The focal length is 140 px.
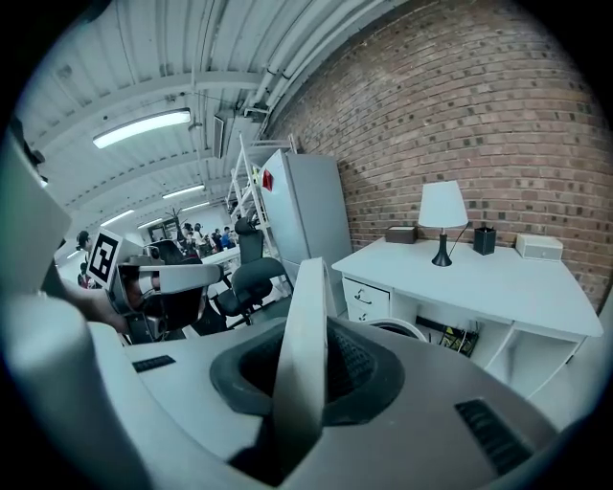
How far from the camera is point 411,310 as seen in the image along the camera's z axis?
0.842 m

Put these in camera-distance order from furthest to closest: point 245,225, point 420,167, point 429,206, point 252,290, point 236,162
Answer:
point 236,162 > point 245,225 > point 252,290 > point 420,167 > point 429,206

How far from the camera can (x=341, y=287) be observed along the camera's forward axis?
1332 millimetres

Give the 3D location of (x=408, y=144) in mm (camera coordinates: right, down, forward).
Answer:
(646, -665, 721)

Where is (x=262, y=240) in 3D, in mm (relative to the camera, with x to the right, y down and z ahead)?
(-458, -41, 1354)

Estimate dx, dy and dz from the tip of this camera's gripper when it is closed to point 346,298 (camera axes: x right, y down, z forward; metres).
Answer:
(0.240, 0.292, 0.778)

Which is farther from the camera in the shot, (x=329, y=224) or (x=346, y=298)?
(x=329, y=224)

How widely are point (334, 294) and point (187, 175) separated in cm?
447.5

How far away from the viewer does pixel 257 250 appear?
54.52 inches

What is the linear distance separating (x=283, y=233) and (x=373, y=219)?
776mm

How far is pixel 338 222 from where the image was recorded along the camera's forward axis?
1.227 m

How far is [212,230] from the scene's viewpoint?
4.531 metres

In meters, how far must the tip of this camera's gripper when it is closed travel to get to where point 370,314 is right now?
0.818

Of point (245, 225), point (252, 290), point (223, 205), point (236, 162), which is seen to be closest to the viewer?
point (252, 290)

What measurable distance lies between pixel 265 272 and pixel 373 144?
1316 millimetres

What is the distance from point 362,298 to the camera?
74.5 centimetres

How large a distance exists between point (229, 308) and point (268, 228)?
852 mm

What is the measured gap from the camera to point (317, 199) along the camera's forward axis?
107.1 centimetres

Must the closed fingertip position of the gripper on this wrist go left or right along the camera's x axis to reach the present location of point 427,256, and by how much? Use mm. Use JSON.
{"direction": "right", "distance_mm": 641}

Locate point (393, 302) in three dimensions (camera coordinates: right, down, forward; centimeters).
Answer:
(40.3, 28.2, 61.5)

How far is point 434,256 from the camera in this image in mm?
625

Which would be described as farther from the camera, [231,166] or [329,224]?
[231,166]

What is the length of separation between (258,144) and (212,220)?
434.5cm

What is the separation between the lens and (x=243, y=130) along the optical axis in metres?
1.794

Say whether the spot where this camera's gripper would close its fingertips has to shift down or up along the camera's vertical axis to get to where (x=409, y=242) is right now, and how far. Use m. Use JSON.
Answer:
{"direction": "up", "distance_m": 0.068}

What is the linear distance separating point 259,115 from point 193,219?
4219mm

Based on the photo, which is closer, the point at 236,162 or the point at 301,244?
the point at 301,244
